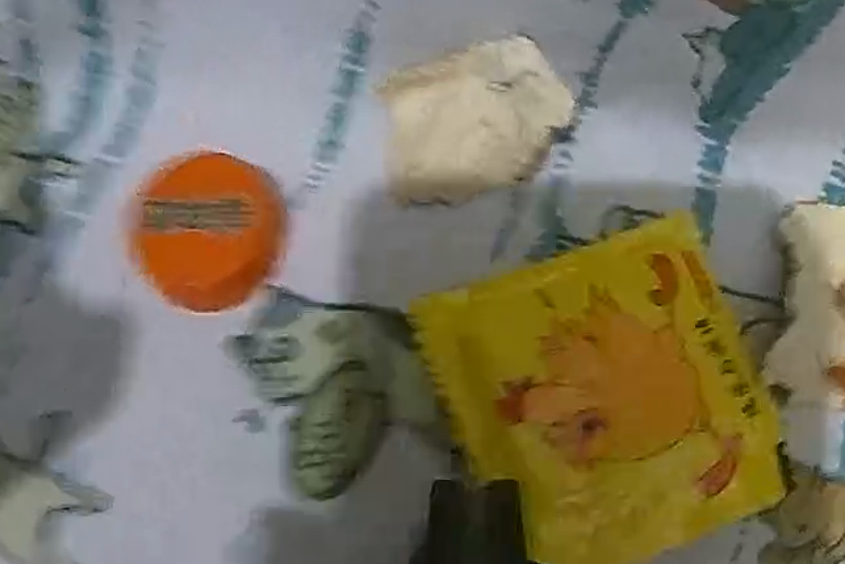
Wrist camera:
**Suppose a caption reads 'the yellow wrapper appears on the right side of the orange bottle cap @ (205, 224)'. Is the caption correct?**
Yes

**Wiping the photo from its right edge toward its left edge, which gets reached sooner, the yellow wrapper or the orange bottle cap @ (205, 224)?**
The yellow wrapper

